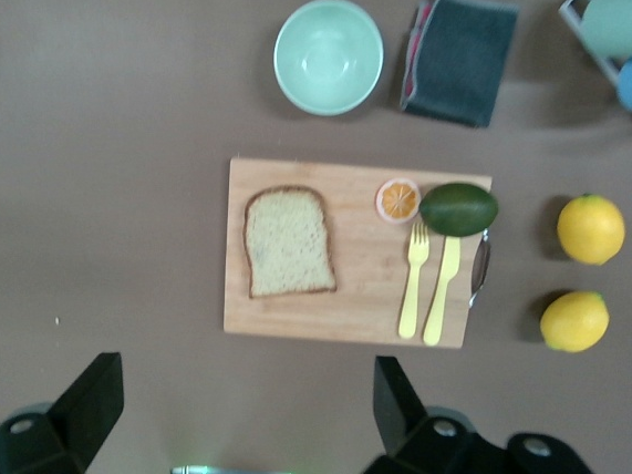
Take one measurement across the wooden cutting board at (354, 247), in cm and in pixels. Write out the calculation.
Physical size ≈ 23.9 cm
Endpoints: (348, 340), (361, 167)
Size in pixels = √((361 − 348)² + (340 − 167)²) = 173 px
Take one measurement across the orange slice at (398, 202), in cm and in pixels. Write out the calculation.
Physical size ≈ 5.7 cm
Endpoints: (398, 178), (398, 223)
Size in pixels = 223 − 178 = 45 px
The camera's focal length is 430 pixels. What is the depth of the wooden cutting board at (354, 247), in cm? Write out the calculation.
Depth = focal length × physical size ÷ size in pixels = 430 × 23.9 ÷ 173 = 59.4 cm
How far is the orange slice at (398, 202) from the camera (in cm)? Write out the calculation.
Depth = focal length × physical size ÷ size in pixels = 430 × 5.7 ÷ 45 = 54.5 cm
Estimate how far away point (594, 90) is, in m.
0.52
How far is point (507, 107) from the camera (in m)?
0.53
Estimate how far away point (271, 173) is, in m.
0.54
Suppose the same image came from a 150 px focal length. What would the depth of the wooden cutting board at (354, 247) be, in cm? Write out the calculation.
Depth = focal length × physical size ÷ size in pixels = 150 × 23.9 ÷ 173 = 20.7 cm
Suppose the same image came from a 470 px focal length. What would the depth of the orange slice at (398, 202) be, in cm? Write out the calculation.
Depth = focal length × physical size ÷ size in pixels = 470 × 5.7 ÷ 45 = 59.5 cm
